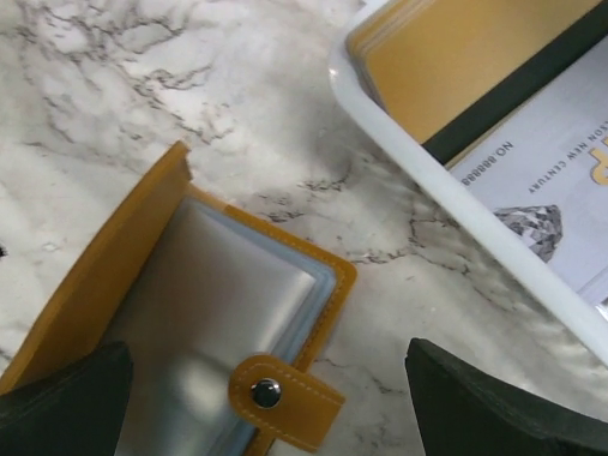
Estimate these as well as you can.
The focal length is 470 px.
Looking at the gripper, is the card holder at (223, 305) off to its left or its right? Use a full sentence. Aligning the TCP with the card holder at (223, 305) requires a shift to the left.
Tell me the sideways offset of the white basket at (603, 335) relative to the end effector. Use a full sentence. The horizontal offset in the image from the tool tip to the white basket at (603, 335) is 8.3 centimeters right.
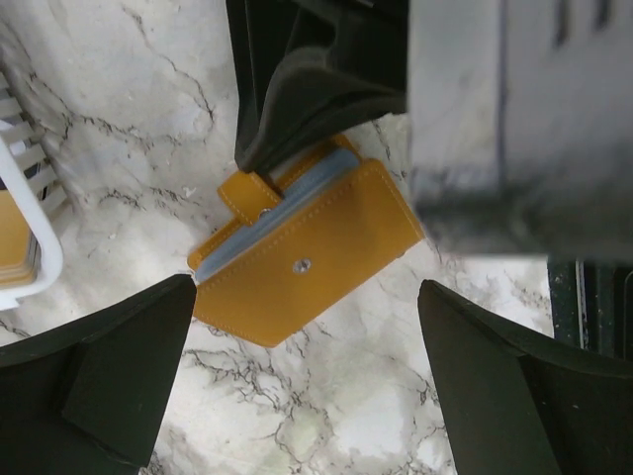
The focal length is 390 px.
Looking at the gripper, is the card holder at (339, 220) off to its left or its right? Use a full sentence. Aligning the TCP with the card holder at (339, 220) requires a shift to the right.
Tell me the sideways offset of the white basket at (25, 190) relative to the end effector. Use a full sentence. The horizontal offset in the image from the tool tip to the white basket at (25, 190) is 9.9 centimeters left.
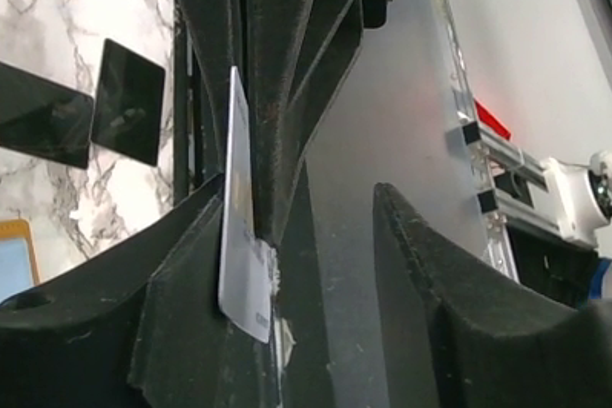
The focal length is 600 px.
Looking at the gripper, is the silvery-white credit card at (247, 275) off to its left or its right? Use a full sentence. Aligning the TCP with the silvery-white credit card at (247, 275) requires a shift to the left.
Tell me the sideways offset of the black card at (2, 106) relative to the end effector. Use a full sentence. The horizontal offset in the image from the tool tip to the black card at (2, 106) is 18.1 centimeters left.
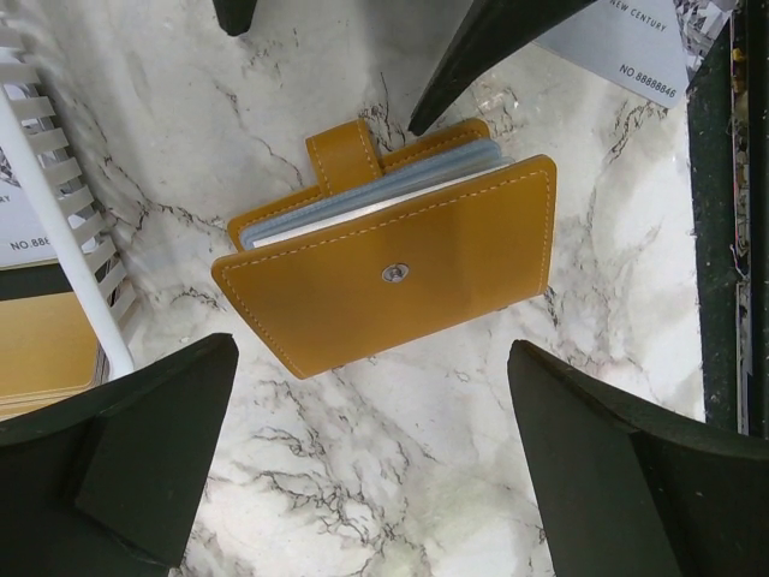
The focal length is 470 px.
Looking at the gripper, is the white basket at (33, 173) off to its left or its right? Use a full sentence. Aligning the TCP with the white basket at (33, 173) requires a shift to the left.
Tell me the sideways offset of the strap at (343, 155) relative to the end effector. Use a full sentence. The horizontal offset in the image from the tool tip to the strap at (343, 155) is 0.9 centimeters left.
